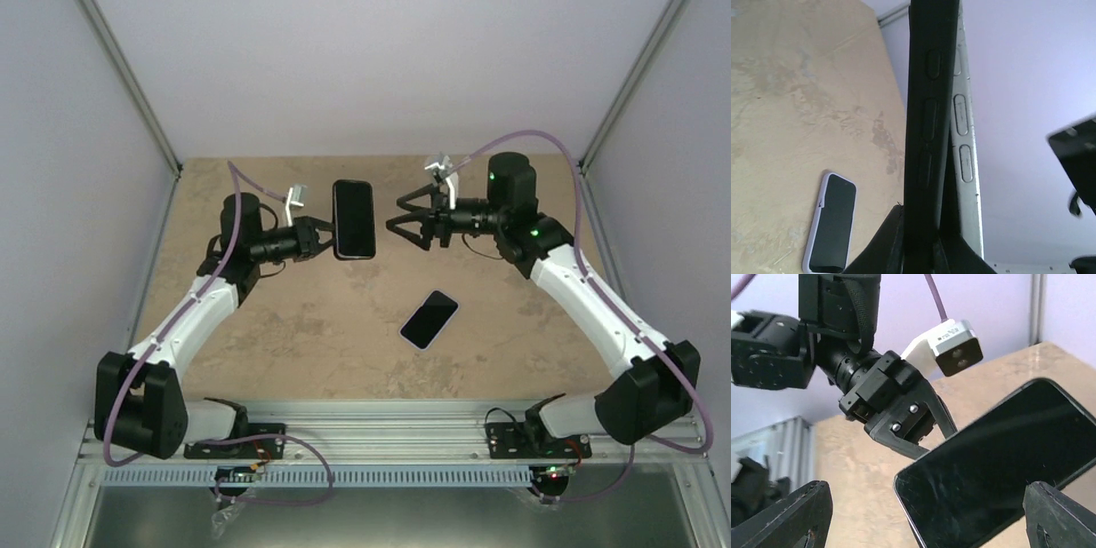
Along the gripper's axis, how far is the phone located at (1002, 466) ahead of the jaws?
About 3.3 inches along the axis.
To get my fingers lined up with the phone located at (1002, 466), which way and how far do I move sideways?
About 2.1 inches right.
